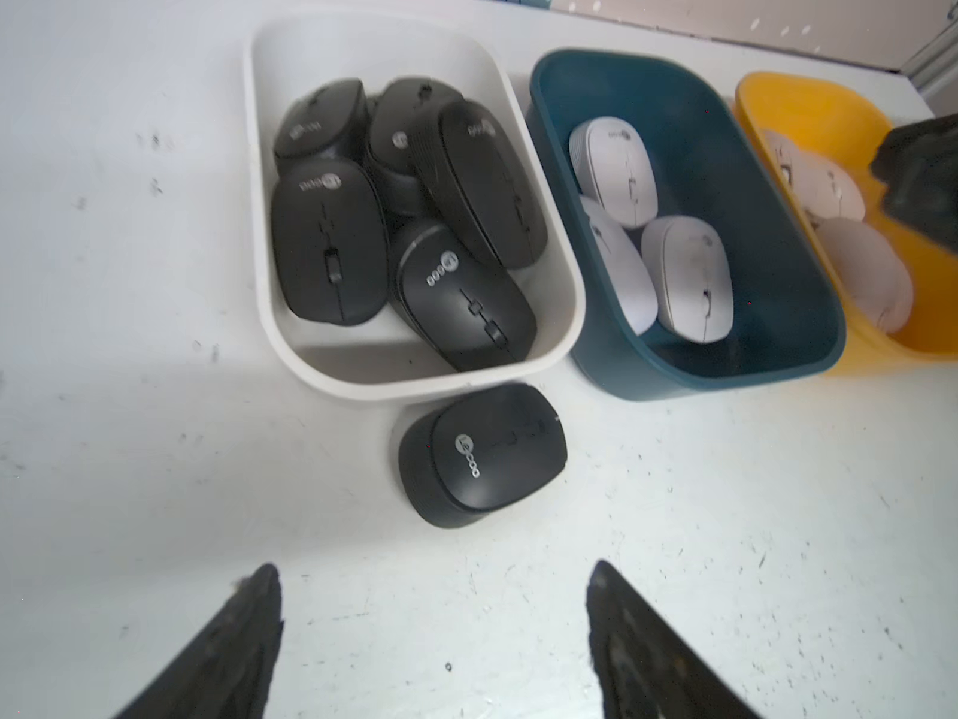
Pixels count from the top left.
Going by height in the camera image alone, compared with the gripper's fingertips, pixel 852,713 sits lower.
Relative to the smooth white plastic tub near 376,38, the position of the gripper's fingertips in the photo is lower.
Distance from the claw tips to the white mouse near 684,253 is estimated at 28.9 cm.
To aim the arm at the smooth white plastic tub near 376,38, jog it 3.8 cm to the left and 14.2 cm up.
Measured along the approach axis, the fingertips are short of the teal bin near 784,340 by 17.8 cm.
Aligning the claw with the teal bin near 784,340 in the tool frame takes 23.3 cm to the right and 2.6 cm down.
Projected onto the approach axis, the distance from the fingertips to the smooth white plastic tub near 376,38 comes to 27.8 cm.
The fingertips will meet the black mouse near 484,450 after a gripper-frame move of 2.7 cm to the right, 4.8 cm down and 10.0 cm forward.
